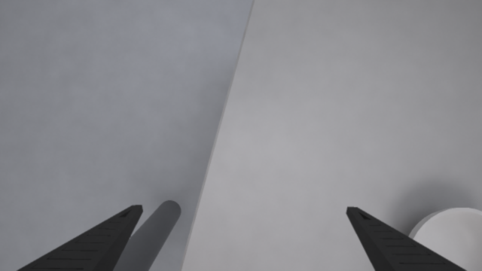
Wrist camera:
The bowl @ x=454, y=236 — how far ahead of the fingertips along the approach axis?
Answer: 6.6 cm
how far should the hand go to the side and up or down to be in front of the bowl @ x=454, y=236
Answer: right 19.0 cm, then down 8.3 cm
